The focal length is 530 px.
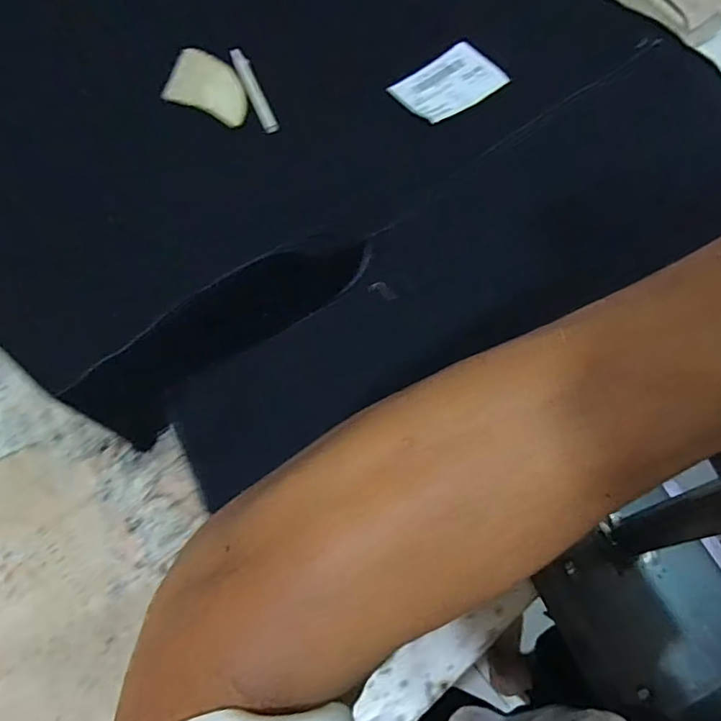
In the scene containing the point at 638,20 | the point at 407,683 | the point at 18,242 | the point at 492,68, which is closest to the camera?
the point at 18,242

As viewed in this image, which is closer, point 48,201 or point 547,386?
point 547,386

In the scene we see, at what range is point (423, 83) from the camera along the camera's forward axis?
0.565 m

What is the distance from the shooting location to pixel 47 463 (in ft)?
1.912

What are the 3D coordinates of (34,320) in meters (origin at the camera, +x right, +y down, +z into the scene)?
(-0.270, -0.033, 0.441)

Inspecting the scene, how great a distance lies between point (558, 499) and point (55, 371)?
0.418 m

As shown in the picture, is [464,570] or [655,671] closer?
[464,570]

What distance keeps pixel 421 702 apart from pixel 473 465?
1.529 feet

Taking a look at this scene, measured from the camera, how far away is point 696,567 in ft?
1.751

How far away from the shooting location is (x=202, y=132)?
531 mm

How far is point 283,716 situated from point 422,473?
0.080 meters

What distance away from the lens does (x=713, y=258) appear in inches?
6.19

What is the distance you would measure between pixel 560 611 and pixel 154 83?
2.214 feet

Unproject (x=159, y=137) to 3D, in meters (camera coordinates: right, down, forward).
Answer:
(-0.197, -0.219, 0.522)

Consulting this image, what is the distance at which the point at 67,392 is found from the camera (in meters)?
0.438

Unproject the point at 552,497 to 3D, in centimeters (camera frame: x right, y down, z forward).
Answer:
(5.3, 3.8, 14.8)

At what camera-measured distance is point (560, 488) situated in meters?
0.147

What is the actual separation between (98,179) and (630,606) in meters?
0.651

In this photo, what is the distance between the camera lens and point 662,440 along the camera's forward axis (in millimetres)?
145

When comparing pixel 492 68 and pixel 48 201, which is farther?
pixel 492 68

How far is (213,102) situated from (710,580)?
69.0cm

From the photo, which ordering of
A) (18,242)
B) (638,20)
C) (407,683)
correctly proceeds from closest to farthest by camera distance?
(18,242) → (407,683) → (638,20)

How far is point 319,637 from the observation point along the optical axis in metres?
0.155
